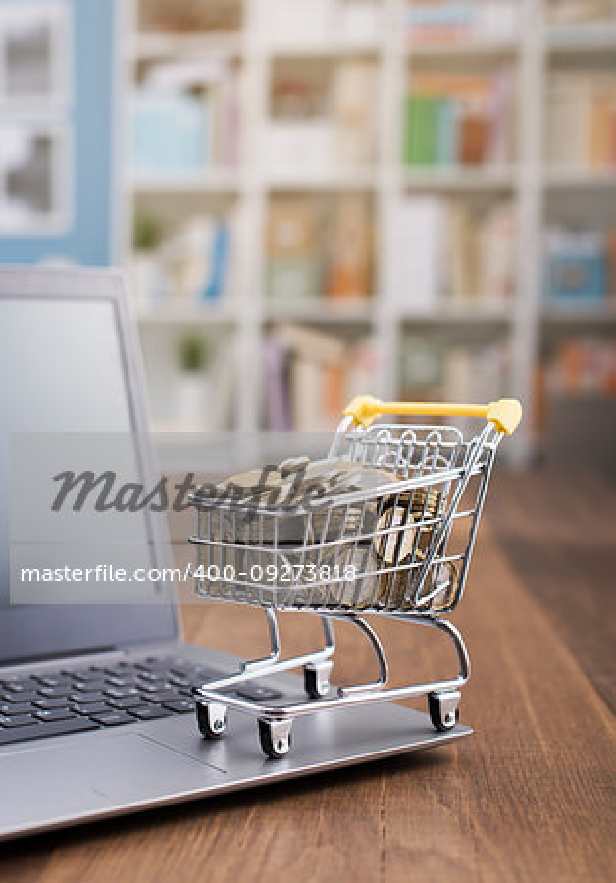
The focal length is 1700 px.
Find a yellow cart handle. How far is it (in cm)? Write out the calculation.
Position in the image: (491, 411)
Edges: (346, 407), (520, 413)
Size in pixels = sqrt((520 - 346)^2 + (413 - 407)^2) = 174 px
Real size ≈ 6.0 cm
Distance from the camera = focal length * real size / size in pixels = 1700 * 6.0 / 174 = 58.6 cm
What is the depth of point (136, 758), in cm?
53.6
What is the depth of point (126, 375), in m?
0.74
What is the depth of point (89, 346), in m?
0.74
